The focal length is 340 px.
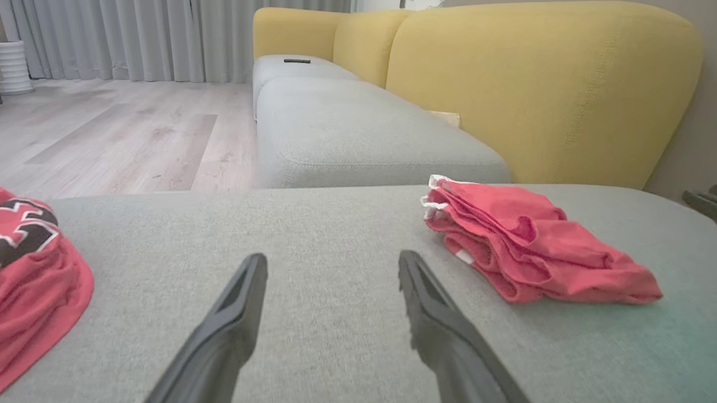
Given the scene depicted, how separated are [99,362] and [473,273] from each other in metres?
0.300

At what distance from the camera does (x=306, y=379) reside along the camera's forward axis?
205mm

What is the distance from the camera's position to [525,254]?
27.7cm

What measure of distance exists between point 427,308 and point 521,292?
0.735ft

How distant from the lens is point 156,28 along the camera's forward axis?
10.223ft

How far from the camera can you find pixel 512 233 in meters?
0.284

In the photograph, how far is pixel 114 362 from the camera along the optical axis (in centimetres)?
19.6

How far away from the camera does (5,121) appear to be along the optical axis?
5.895ft

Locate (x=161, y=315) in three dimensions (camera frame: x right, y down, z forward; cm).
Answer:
(-14.6, 8.4, 23.4)

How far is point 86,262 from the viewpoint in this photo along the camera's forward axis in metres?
0.279

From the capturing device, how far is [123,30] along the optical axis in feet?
9.932

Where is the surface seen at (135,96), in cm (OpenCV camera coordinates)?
(-175.2, -83.3, 260.3)

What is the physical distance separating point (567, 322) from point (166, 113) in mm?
2494

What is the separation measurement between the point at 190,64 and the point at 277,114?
9.697 ft

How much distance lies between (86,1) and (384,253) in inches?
155.77

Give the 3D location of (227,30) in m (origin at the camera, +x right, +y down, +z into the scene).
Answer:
(-1.268, -1.658, 3.319)

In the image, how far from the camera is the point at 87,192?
1144 mm

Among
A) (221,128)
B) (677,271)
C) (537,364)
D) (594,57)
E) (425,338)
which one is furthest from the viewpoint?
(221,128)

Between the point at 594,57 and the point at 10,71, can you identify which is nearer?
the point at 594,57

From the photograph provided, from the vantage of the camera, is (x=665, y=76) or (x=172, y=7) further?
(x=172, y=7)

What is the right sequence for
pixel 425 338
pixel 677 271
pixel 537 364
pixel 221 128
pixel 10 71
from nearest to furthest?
pixel 425 338 → pixel 537 364 → pixel 677 271 → pixel 221 128 → pixel 10 71

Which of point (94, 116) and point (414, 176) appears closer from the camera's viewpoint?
point (414, 176)

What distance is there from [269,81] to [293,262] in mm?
1398
